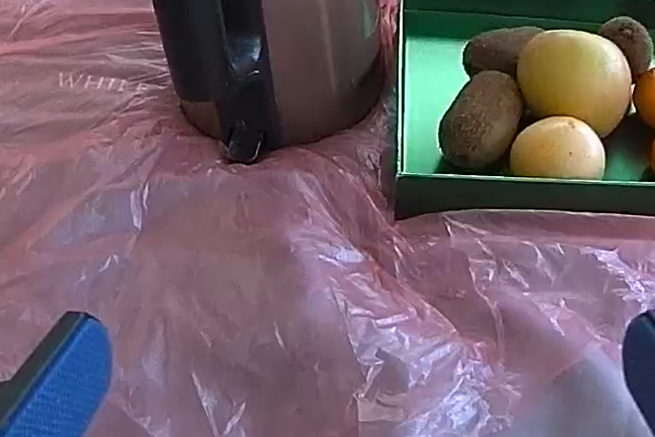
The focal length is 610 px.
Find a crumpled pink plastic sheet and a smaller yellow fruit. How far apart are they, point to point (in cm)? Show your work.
Crumpled pink plastic sheet: pixel (8, 168), depth ≈ 33.6 cm
Smaller yellow fruit: pixel (557, 148), depth ≈ 31.5 cm
Difference in the image plane ≈ 32.5 cm
Depth difference = 33.6 - 31.5 = 2.1 cm
Straight-line distance = √(difference in the image plane² + depth difference²) = √(32.5² + 2.1²) = 32.6 cm
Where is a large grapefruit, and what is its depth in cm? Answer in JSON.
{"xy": [574, 81], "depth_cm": 33.8}
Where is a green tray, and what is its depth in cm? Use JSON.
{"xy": [614, 203], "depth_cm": 30.4}
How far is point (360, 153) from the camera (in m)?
0.360
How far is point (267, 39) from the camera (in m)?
0.324
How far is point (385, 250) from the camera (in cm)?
29.2
